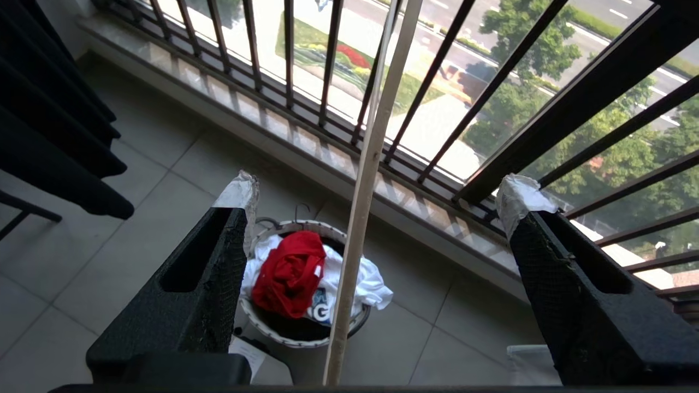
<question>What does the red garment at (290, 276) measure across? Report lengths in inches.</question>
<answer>5.8 inches</answer>
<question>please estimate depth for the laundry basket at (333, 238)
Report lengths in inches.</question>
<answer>41.4 inches</answer>
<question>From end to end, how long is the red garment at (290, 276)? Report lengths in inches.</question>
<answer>8.7 inches</answer>
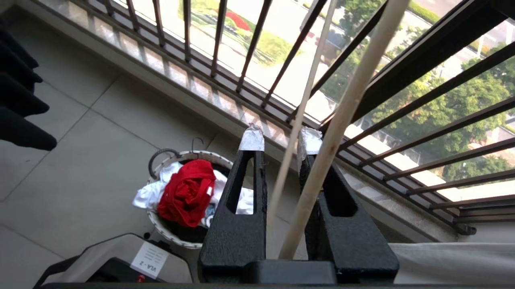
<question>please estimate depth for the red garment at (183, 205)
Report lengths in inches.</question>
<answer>33.0 inches</answer>
